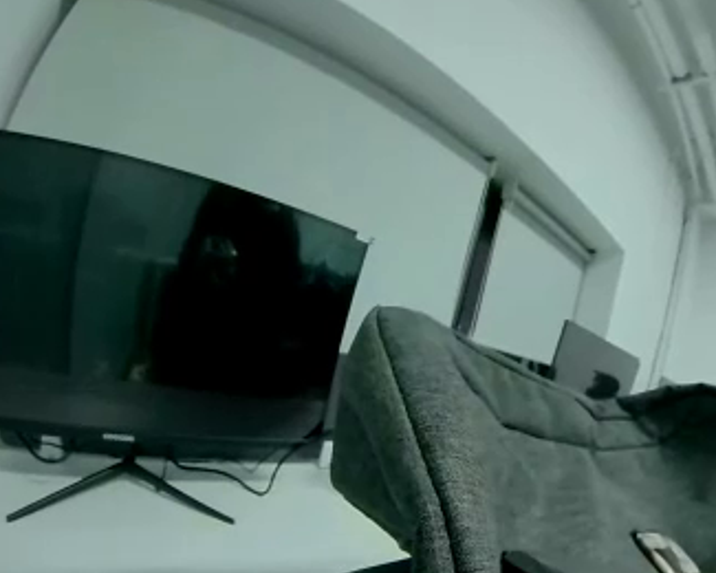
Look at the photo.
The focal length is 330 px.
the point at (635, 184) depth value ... 54.1 inches
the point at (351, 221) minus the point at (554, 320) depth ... -18.4 inches
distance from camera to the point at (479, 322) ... 45.9 inches
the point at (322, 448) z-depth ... 27.0 inches
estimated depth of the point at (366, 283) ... 36.7 inches
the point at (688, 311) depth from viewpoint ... 69.0 inches
